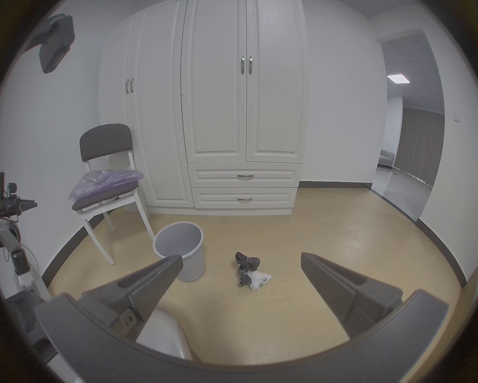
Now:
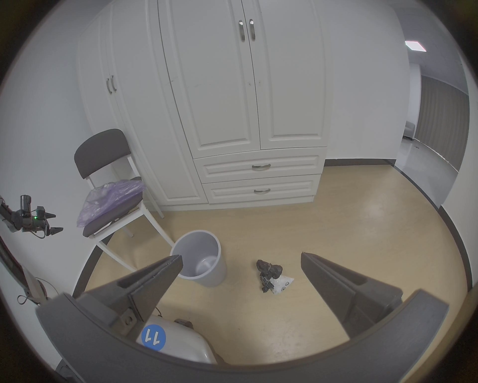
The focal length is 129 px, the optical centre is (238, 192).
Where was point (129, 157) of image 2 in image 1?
[130, 153]
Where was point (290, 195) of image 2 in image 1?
[270, 206]
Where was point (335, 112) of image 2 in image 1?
[314, 140]
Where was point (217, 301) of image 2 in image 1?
[193, 296]
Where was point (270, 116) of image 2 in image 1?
[256, 135]
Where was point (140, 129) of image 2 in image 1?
[146, 129]
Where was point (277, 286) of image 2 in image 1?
[255, 281]
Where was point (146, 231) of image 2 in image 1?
[129, 228]
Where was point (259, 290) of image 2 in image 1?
[237, 287]
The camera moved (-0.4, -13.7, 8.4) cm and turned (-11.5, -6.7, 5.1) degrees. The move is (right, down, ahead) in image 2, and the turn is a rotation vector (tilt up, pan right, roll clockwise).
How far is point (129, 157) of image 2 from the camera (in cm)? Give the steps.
Match in image 1: (130, 153)
Lens distortion: too large to triangulate
Depth by eye ~ 67.7 cm
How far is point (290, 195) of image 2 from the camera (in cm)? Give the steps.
Match in image 1: (270, 206)
Lens distortion: small
With the camera's turn undone = (270, 206) rotated by (11.5, 6.7, -5.1) degrees = (287, 176)
Shift in y = 176 - 195 = -19 px
Pixels from centre = 176 - 192 = -16 px
Depth = (focal length * move down - pixels from centre * move ahead) / shift = (129 * (-13.7) - (-16) * 8.4) / (-19) = (-1767.3 - (-134.4)) / (-19) = -1632.9 / (-19) = 85.9 cm
